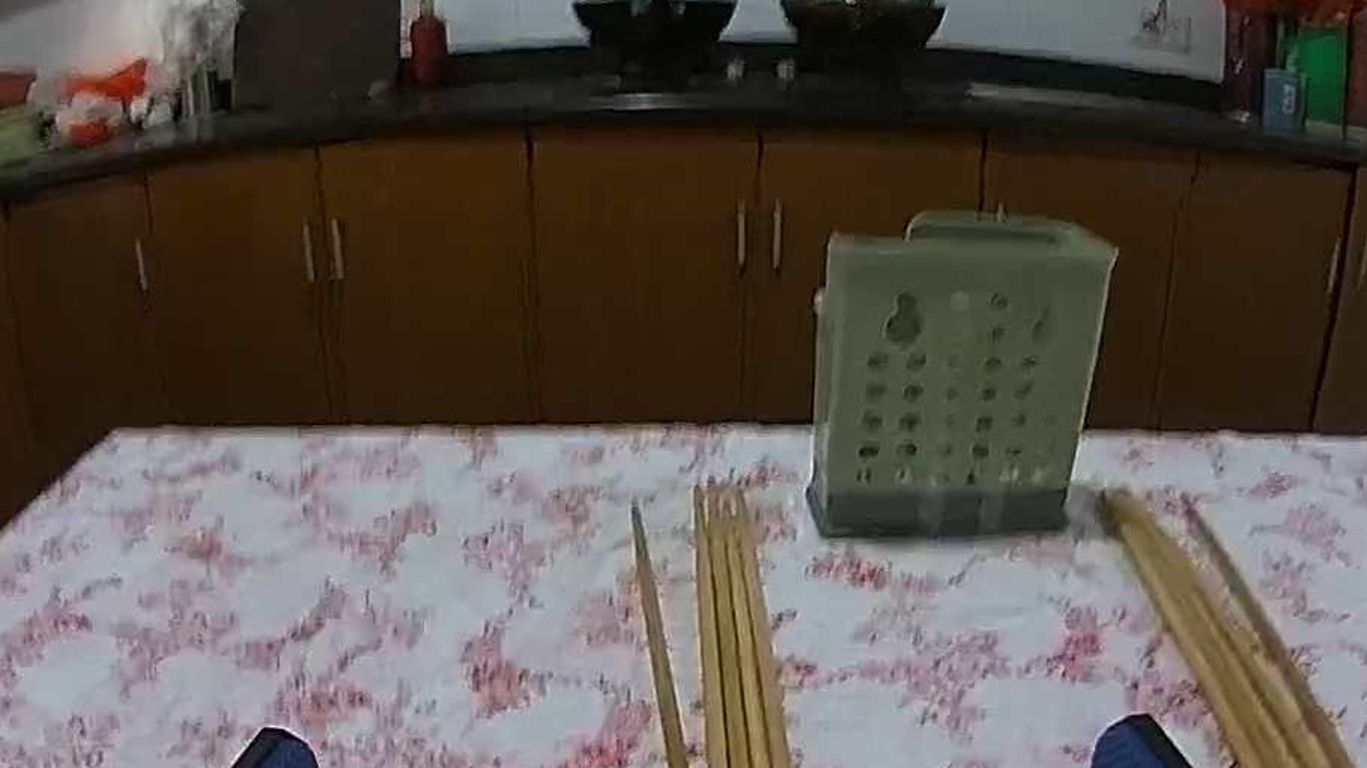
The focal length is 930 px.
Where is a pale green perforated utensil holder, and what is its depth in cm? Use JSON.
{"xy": [955, 332], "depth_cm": 40.1}
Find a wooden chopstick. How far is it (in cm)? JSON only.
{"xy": [654, 631], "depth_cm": 37.7}
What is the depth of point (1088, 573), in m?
0.42
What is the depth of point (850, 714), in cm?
33.0
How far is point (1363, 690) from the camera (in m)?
0.32
